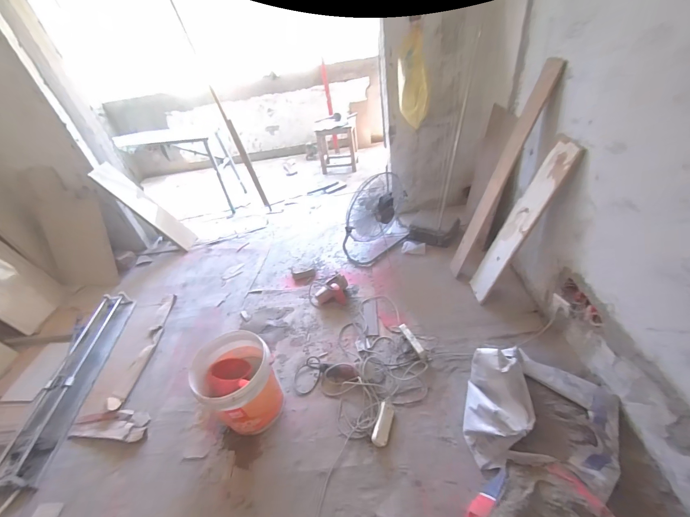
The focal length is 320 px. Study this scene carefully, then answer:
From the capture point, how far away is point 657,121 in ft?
2.82

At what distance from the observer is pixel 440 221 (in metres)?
1.84

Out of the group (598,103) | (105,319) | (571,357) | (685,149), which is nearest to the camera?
(685,149)

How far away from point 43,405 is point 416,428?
1569 mm

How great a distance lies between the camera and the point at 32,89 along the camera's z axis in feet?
5.57

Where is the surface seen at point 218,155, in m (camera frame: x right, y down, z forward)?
(-0.944, -0.772, 2.420)

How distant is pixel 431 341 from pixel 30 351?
2059 millimetres

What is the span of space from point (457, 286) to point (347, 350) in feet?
2.22

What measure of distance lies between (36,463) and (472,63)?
2.57 m

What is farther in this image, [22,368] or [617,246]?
[22,368]

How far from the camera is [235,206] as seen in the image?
8.356 ft

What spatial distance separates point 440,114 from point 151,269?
6.716ft

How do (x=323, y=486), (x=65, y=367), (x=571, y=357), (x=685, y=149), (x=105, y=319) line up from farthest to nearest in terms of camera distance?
1. (x=105, y=319)
2. (x=65, y=367)
3. (x=571, y=357)
4. (x=323, y=486)
5. (x=685, y=149)

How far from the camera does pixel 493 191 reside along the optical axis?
1491 millimetres

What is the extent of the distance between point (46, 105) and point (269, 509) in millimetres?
2236

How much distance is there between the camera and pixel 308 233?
2.23m

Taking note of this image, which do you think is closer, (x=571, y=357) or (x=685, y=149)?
(x=685, y=149)

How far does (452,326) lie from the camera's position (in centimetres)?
154.5

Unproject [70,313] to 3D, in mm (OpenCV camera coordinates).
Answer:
(-1465, 295, 1728)

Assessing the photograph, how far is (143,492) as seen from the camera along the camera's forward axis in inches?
47.61

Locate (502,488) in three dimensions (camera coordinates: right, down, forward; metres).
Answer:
(0.500, 0.727, 1.025)

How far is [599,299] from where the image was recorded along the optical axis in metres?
1.15

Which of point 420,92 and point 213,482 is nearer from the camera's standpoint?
point 213,482
